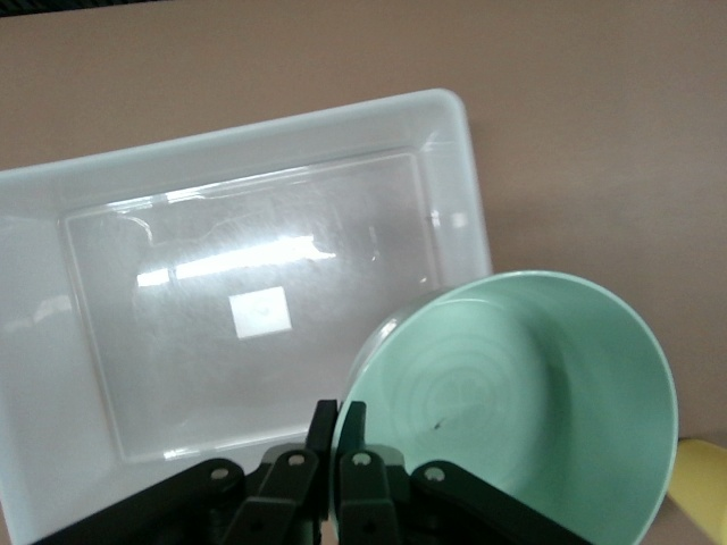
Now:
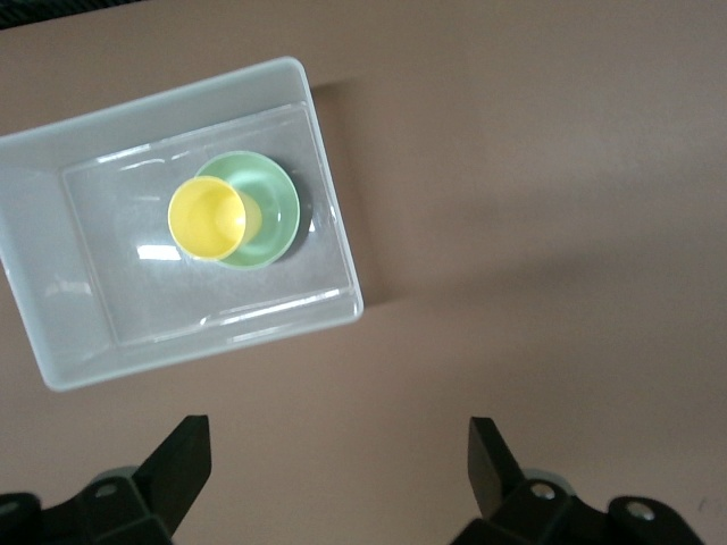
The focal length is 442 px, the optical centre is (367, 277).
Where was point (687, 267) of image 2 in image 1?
out of view
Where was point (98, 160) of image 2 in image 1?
[120, 205]
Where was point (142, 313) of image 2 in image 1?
[163, 417]
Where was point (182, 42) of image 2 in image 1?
[250, 53]
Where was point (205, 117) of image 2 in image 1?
[281, 157]
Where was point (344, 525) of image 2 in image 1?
out of view
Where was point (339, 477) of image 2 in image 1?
out of view
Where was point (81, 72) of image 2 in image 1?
[105, 82]
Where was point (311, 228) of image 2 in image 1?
hidden
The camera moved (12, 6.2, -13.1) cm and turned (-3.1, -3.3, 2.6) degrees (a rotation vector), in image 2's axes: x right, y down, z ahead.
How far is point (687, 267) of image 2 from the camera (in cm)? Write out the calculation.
Same point in image 1: out of view, so can't triangulate
Depth ≈ 49.3 cm
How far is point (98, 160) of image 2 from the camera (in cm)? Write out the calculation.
Same point in image 1: (120, 205)
Lens distortion: small
Without the rotation = (120, 205) rotated by (3.1, 3.3, -2.6) degrees = (147, 193)
Parallax in x = 147 − 98 = 49 px
Pixels from centre = 147 − 367 = -220 px
Depth = (focal length × move right − pixels from centre × move ahead) ÷ parallax = (442 × 12 − (-220) × (-13.1)) ÷ 49 = (5304 − 2882) ÷ 49 = 2422 ÷ 49 = 49.4 cm
